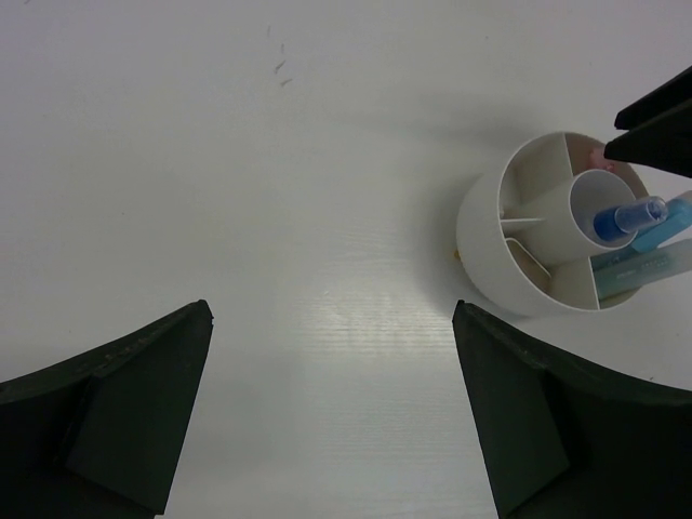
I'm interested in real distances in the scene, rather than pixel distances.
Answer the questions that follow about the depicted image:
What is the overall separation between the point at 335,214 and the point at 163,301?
0.16 m

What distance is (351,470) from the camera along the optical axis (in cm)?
34.3

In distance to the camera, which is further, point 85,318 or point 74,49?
point 74,49

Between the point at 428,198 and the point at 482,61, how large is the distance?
0.586 ft

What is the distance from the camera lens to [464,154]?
429 millimetres

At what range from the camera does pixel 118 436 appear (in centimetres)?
9.0

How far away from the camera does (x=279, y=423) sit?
0.34 m

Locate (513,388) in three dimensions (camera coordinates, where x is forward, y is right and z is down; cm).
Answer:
(9.9, 3.8, 3.0)

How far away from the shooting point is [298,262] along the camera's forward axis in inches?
14.54

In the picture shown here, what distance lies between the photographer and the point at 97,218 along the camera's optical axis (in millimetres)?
340

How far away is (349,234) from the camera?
0.39 m

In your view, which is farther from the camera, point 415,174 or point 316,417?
point 415,174

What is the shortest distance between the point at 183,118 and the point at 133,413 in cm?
33.4

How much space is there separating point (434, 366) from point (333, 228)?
15.2cm

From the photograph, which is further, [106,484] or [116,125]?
[116,125]

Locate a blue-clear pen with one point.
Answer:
[629, 217]

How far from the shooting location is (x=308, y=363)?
1.159 feet

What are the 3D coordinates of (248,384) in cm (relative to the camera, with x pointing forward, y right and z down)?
(33.9, -8.2, 10.0)
